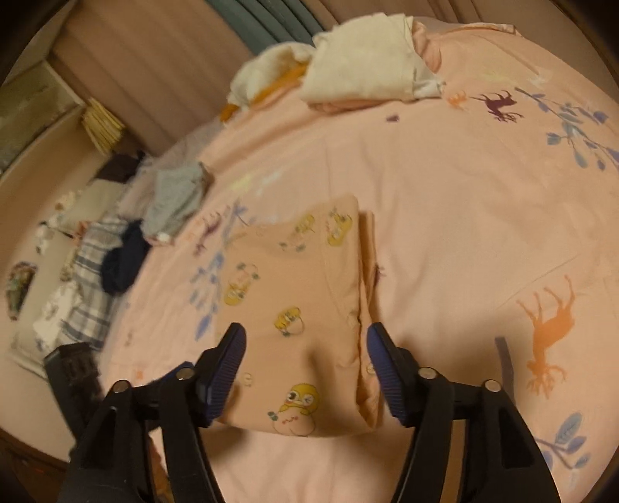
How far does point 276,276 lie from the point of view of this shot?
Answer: 231 millimeters
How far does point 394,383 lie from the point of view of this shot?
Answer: 76 millimeters
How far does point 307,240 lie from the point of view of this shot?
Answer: 237 millimeters
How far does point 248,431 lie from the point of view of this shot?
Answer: 182 millimeters
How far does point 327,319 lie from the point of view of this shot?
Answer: 183 millimeters
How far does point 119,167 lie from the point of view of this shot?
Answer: 1060 millimeters
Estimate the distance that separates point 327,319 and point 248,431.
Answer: 135 millimeters
